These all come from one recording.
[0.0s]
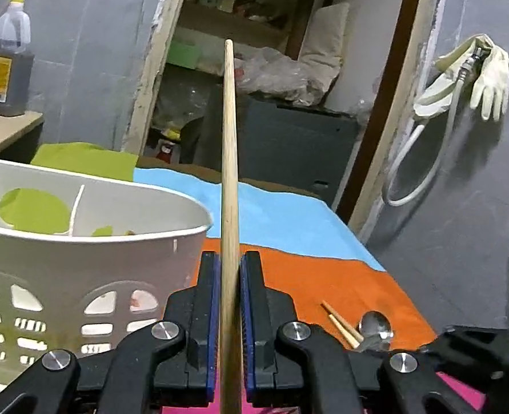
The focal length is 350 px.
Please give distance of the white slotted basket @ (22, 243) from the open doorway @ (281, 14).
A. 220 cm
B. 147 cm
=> A
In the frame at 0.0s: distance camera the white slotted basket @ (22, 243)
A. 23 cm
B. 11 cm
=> B
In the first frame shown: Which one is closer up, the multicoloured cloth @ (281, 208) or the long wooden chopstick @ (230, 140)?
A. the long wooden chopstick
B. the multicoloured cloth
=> A
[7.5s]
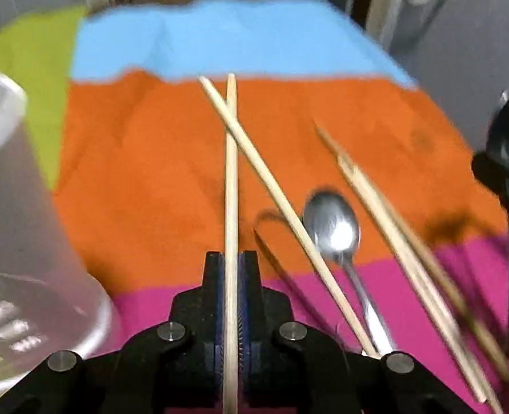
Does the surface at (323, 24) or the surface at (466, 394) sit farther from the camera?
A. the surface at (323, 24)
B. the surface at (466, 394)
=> A
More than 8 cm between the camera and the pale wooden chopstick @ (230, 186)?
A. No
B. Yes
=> B
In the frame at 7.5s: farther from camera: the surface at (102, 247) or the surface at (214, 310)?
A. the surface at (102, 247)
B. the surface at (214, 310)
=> A
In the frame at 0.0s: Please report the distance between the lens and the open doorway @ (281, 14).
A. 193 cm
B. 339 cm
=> A
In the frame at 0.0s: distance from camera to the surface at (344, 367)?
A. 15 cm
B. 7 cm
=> B
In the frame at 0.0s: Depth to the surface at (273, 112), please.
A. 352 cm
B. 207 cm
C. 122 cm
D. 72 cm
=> C
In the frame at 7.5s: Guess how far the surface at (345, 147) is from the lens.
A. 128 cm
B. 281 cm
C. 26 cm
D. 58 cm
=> C
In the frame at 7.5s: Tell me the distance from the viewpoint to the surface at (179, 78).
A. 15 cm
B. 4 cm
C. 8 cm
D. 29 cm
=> D
